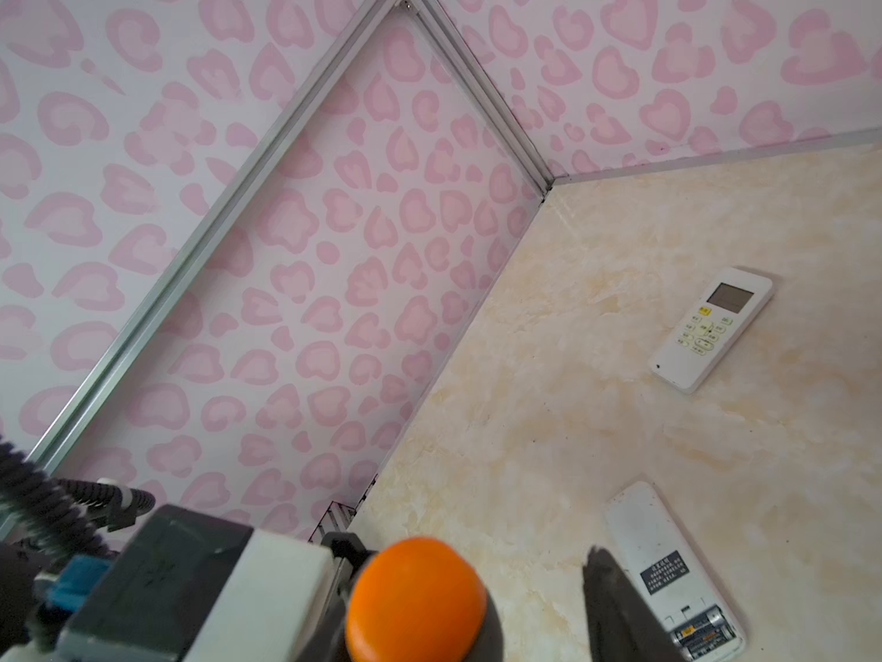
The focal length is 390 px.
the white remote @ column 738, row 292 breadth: 0.05 metres
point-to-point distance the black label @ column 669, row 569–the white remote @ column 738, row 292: 0.26 metres
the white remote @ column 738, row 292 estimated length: 0.13 metres
